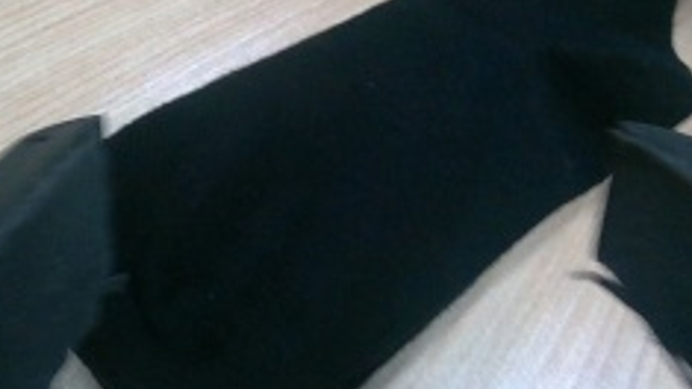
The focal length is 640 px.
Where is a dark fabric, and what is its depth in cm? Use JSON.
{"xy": [334, 184], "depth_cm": 15.5}
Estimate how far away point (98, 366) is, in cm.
12.6
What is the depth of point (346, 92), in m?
0.170
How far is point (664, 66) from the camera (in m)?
0.205
